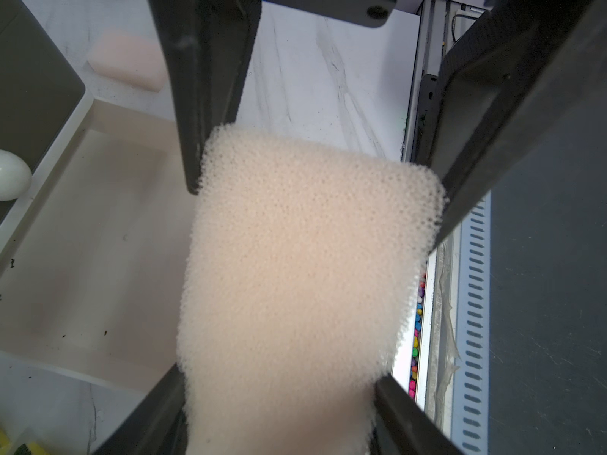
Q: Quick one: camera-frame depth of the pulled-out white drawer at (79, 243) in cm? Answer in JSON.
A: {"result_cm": 21.9}
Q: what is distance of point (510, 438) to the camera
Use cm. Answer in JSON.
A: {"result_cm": 30.4}
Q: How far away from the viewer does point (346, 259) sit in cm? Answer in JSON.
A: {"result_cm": 7.2}
